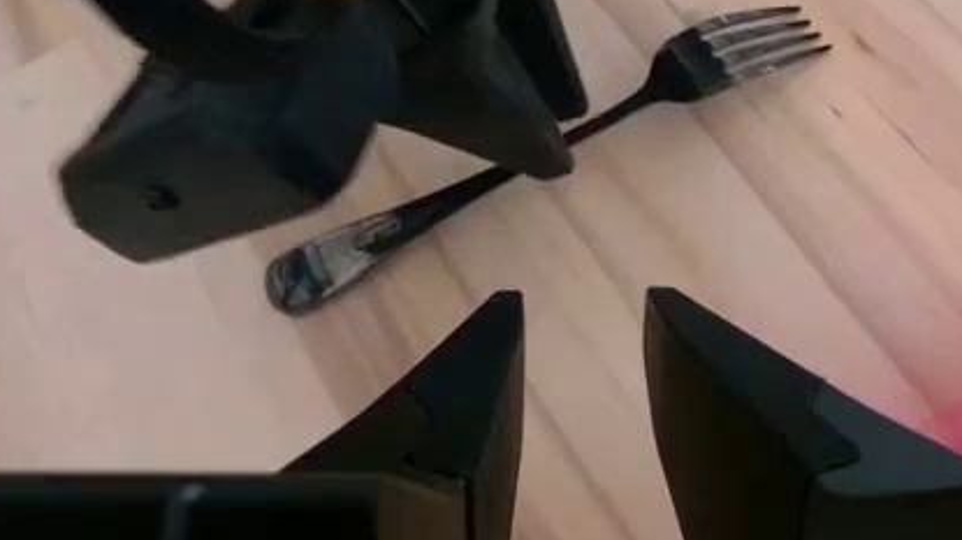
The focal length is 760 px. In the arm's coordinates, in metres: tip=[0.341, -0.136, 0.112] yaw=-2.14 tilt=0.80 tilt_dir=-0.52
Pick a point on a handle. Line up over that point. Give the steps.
Handle: pixel (337, 256)
Where the gripper would land: (579, 425)
Offset right in the picture ~ -0.074 m
Offset up in the picture ~ 0.050 m
Picture right, in the arm's axes = (cos(yaw), sin(yaw)) = (cos(-2.14), sin(-2.14)) = (-0.539, -0.842)
Picture up, in the arm's axes = (-sin(yaw), cos(yaw)) = (0.842, -0.539)
Move = offset right * picture right + offset up * picture up = -0.074 * (-0.539, -0.842) + 0.050 * (0.842, -0.539) = (0.082, 0.035) m
New position = tip + move = (0.341, -0.136) + (0.082, 0.035) = (0.423, -0.101) m
Length of the move = sqrt(0.082**2 + 0.035**2) = 0.089 m
Lined up already (within 0.02 m)? 0.089 >= 0.02, so no
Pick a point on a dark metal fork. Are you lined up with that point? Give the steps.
Dark metal fork: pixel (740, 45)
Where the gripper would land: (579, 425)
Offset right in the picture ~ 0.057 m
Offset up in the picture ~ 0.117 m
Picture right, in the arm's axes = (cos(yaw), sin(yaw)) = (cos(-2.14), sin(-2.14)) = (-0.539, -0.842)
Picture up, in the arm's axes = (-sin(yaw), cos(yaw)) = (0.842, -0.539)
Move = offset right * picture right + offset up * picture up = 0.057 * (-0.539, -0.842) + 0.117 * (0.842, -0.539) = (0.068, -0.111) m
New position = tip + move = (0.341, -0.136) + (0.068, -0.111) = (0.409, -0.247) m
Length of the move = sqrt(0.068**2 + (-0.111)**2) = 0.130 m
Lined up (within 0.02 m)? 0.130 >= 0.02, so no
